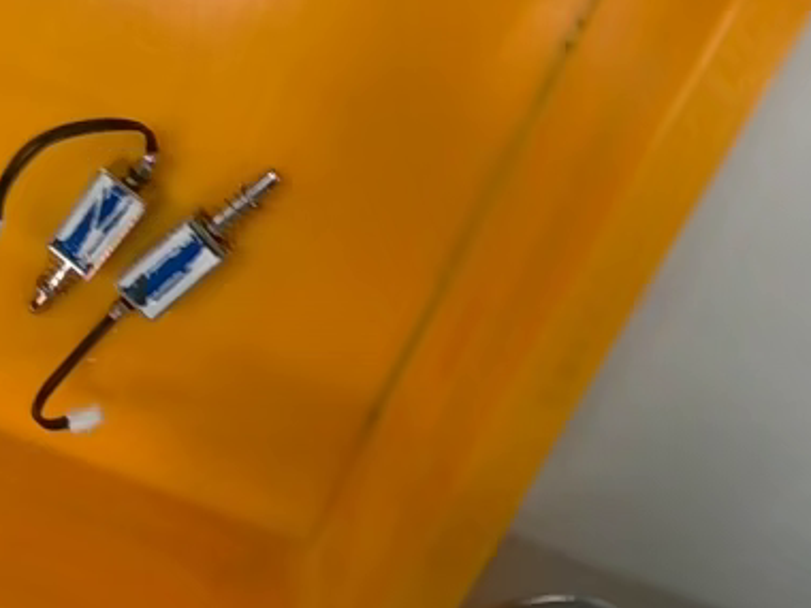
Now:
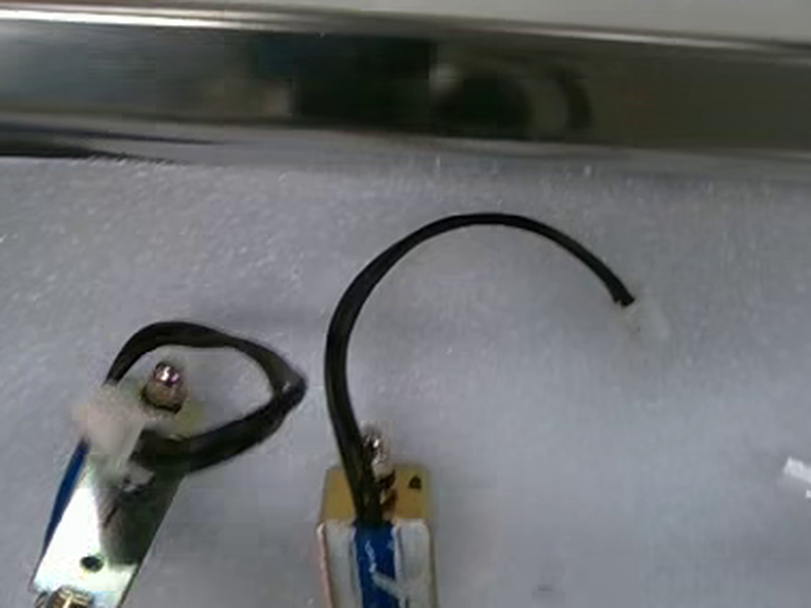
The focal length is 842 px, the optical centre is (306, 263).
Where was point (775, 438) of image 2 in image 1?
out of view
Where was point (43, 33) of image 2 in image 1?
out of view
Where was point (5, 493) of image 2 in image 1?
out of view
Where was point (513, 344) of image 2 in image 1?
out of view
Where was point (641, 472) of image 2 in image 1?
out of view
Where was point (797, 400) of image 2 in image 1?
out of view
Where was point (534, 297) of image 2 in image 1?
out of view
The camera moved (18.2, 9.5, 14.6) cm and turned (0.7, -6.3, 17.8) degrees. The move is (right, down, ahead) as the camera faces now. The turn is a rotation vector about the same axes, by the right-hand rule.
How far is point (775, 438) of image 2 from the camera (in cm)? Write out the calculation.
Same point in image 1: out of view, so can't triangulate
Depth ≈ 12.7 cm
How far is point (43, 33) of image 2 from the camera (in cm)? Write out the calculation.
Same point in image 1: out of view, so can't triangulate
Depth ≈ 8.6 cm
